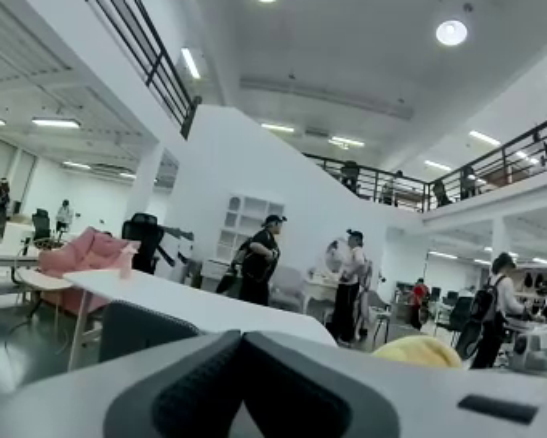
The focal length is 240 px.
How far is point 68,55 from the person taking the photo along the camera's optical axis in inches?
59.88

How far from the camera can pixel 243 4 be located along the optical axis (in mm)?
4110

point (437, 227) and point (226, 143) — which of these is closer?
point (226, 143)

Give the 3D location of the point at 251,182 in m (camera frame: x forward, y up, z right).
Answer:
(4.198, 0.650, -0.387)

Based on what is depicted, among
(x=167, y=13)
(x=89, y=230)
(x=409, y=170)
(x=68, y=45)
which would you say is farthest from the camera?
(x=409, y=170)

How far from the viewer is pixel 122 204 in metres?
5.49

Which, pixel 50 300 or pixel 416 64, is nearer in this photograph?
pixel 50 300

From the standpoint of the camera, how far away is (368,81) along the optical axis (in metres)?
5.72

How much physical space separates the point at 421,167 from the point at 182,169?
8661 millimetres

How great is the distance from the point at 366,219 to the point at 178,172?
11.790 feet

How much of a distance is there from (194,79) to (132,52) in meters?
4.63

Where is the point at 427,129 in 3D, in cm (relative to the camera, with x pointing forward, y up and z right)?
(679.6, 275.4, 484.9)

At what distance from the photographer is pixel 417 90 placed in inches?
214.21

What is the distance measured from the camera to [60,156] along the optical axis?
457.4 cm

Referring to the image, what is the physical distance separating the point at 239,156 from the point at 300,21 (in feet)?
11.08

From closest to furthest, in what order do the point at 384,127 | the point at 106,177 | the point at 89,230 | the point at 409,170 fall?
the point at 89,230 → the point at 106,177 → the point at 384,127 → the point at 409,170

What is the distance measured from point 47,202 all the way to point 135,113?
4667mm

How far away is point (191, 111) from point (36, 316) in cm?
445.3

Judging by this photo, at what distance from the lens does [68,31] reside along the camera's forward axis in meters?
1.31

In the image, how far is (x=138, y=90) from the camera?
255.8 centimetres

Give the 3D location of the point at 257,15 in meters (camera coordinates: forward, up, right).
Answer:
(4.395, 4.488, -0.234)

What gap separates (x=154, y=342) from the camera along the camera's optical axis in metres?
0.57

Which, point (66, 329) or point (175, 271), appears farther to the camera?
point (175, 271)
